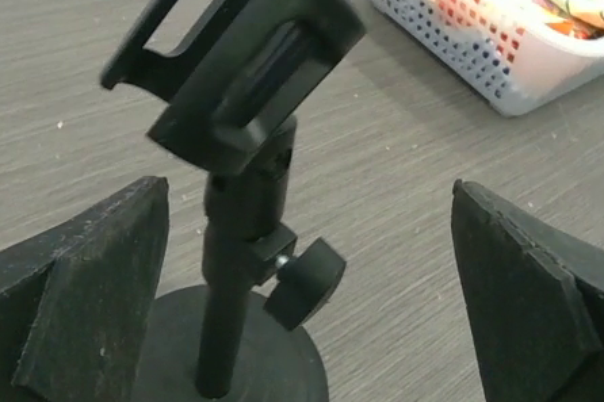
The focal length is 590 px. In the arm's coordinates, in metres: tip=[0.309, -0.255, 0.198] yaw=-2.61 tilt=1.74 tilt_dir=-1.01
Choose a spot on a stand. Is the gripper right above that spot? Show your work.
Stand: at (229, 387)
Spot straight below the gripper: (309, 193)
Offset right in the image ≈ -0.011 m
Offset up in the image ≈ 0.020 m, ignoring height (the point only appears below the landing spot because of the viewpoint)
Image right, in the arm's axes = (cos(yaw), sin(yaw)) = (cos(-2.61), sin(-2.61)) = (-0.862, -0.507)
Image up, in the arm's axes = (-sin(yaw), cos(yaw)) = (0.507, -0.862)
Move = offset right × image right + offset up × image up = -0.011 × (-0.862, -0.507) + 0.020 × (0.507, -0.862) = (0.020, -0.012) m
Goal = tip + move = (0.309, -0.255) + (0.020, -0.012) = (0.329, -0.267) m
Length of the move = √(0.020² + (-0.012)²) = 0.023 m
Lined up (within 0.02 m)? 0.023 ≥ 0.02, so no
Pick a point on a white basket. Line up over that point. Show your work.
White basket: at (516, 60)
Spot straight below the gripper: (309, 193)
Offset right in the image ≈ 0.166 m
Offset up in the image ≈ 0.250 m
Image right, in the arm's axes = (cos(yaw), sin(yaw)) = (cos(-2.61), sin(-2.61)) = (-0.862, -0.507)
Image up, in the arm's axes = (-sin(yaw), cos(yaw)) = (0.507, -0.862)
Move = offset right × image right + offset up × image up = 0.166 × (-0.862, -0.507) + 0.250 × (0.507, -0.862) = (-0.016, -0.300) m
Goal = tip + move = (0.309, -0.255) + (-0.016, -0.300) = (0.293, -0.555) m
Length of the move = √((-0.016)² + (-0.300)²) = 0.300 m
Already lined up (within 0.02 m)? 0.300 ≥ 0.02, so no
